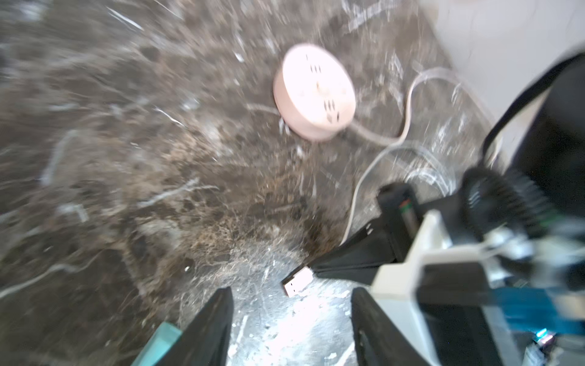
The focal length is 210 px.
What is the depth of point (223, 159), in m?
0.197
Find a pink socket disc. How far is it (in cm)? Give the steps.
Pixel: (315, 92)
Edge pixels: (285, 54), (339, 131)
Size in the image = √((339 - 285)² + (131 - 54)²) = 94 px
Physical size ≈ 10.0 cm
Depth = focal length · physical size / size in the image = 210 · 10.0 / 94 = 22.3 cm
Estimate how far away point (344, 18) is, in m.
0.346
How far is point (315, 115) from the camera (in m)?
0.224
